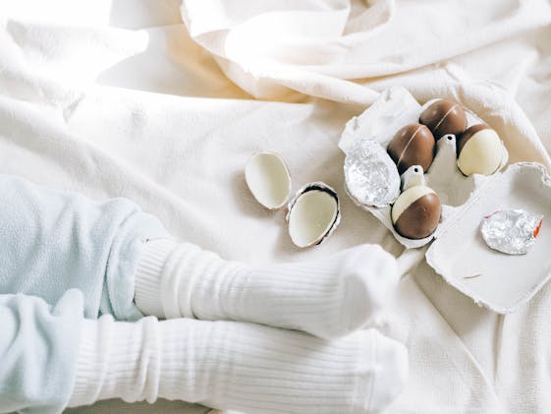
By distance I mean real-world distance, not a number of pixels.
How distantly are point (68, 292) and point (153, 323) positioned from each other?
0.26 feet

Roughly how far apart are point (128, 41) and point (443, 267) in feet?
1.58

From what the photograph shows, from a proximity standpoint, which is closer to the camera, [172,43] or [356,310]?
[356,310]

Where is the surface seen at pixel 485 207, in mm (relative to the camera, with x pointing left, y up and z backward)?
(-246, 0, -760)

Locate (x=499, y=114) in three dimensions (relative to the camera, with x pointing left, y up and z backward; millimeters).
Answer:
(-272, 112, -789)

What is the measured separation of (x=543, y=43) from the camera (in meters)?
0.88

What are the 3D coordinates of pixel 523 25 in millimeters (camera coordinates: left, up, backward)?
(-328, 240, -858)

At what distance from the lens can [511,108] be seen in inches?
31.0

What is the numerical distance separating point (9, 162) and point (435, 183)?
493 millimetres

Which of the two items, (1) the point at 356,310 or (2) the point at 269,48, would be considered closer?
(1) the point at 356,310

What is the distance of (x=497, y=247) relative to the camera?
0.74 meters

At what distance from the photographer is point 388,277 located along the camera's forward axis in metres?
0.55

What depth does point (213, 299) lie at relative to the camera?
608 mm

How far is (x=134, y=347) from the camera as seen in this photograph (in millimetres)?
573

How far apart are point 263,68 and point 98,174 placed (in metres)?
0.24

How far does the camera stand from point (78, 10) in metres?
0.86

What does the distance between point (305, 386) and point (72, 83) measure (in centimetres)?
46

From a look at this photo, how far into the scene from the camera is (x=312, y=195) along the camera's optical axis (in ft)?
2.48

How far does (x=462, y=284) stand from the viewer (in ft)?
2.33

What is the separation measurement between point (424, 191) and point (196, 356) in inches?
11.8

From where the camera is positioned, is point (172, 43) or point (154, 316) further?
point (172, 43)
